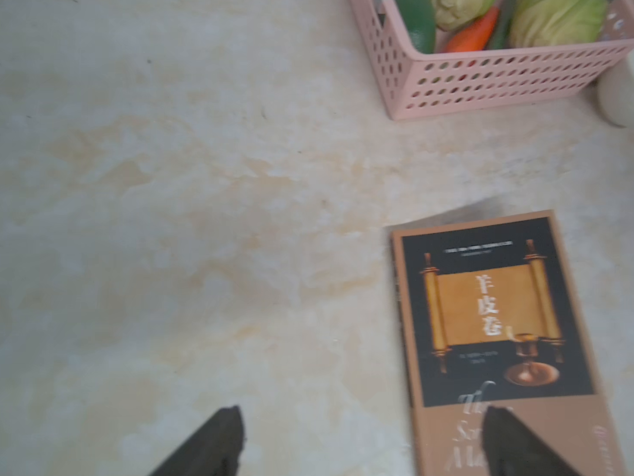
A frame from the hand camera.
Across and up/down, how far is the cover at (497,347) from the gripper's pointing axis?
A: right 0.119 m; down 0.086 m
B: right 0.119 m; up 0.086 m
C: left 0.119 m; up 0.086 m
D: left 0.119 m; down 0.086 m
A: right 0.119 m; down 0.086 m
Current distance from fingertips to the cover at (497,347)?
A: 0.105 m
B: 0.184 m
B: 0.184 m
